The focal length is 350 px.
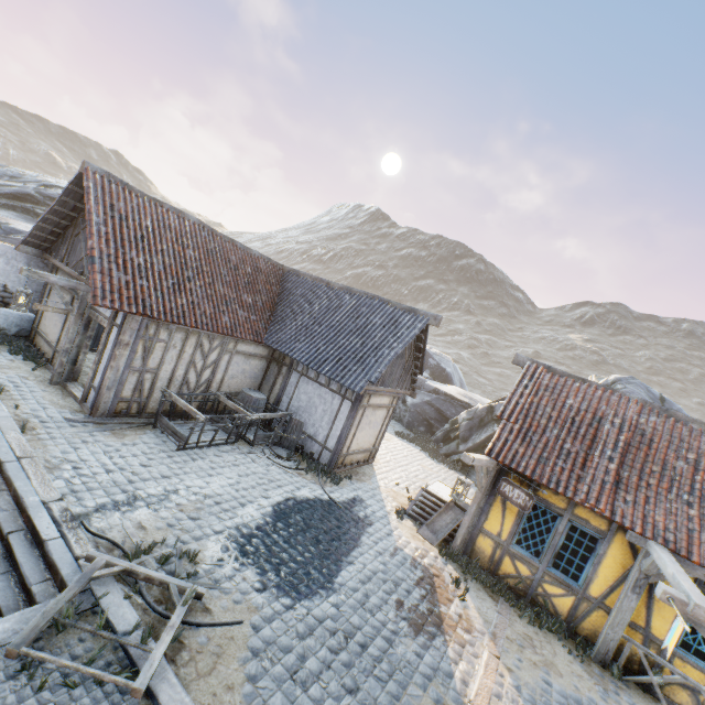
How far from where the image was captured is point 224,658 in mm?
4656

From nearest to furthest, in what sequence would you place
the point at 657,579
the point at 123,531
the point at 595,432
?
the point at 123,531 < the point at 657,579 < the point at 595,432

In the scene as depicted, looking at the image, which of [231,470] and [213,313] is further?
[213,313]

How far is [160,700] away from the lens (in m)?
3.91

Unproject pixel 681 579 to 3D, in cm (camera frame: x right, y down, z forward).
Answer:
(523, 362, 561)

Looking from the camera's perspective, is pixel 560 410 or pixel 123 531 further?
pixel 560 410

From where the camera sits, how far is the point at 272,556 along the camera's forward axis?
680 centimetres

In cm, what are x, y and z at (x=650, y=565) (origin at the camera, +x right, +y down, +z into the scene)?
(604, 432, 714)

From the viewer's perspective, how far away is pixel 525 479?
29.4 ft

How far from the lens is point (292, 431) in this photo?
11.9 meters

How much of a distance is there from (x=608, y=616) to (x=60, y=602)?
33.5 ft

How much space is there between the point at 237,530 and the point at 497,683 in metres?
5.34

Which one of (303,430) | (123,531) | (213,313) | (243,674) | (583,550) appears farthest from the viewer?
(303,430)

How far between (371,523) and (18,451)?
791 cm

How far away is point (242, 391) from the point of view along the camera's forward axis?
12.0 metres

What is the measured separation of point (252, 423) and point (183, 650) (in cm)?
785

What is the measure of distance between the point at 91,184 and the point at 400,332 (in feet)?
31.4

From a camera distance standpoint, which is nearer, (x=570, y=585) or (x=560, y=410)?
(x=570, y=585)

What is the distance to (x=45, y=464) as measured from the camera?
6797 mm

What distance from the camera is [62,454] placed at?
7258mm

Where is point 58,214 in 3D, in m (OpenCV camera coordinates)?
(-8.61, -4.05, 10.34)

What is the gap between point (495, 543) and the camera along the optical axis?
29.9 ft

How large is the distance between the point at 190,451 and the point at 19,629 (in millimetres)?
5338
